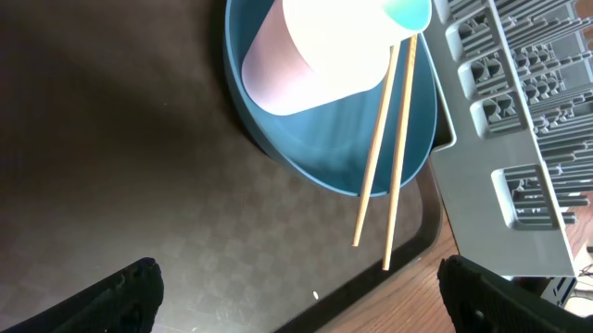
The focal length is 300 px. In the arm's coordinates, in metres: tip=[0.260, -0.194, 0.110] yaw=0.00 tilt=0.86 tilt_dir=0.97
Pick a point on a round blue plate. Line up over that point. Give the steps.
Round blue plate: pixel (316, 140)
Going straight down, the gripper lands at: (196, 252)
Offset right in the image ≈ 0.089 m
Offset up in the image ≈ 0.089 m
Image right, in the arm's axes = (cos(yaw), sin(yaw)) = (cos(0.00), sin(0.00)) = (1.000, 0.000)
Image up, in the arm's axes = (-sin(yaw), cos(yaw)) = (0.000, 1.000)
Move = offset right × image right + offset up × image up = 0.089 × (1.000, 0.000) + 0.089 × (0.000, 1.000) = (0.089, 0.089) m
Target = tip + move = (0.260, -0.194) + (0.089, 0.089) = (0.349, -0.105) m
Distance to move = √(0.089² + 0.089²) = 0.126 m
Lined up to begin with (within 0.02 m)? 0.126 ≥ 0.02, so no
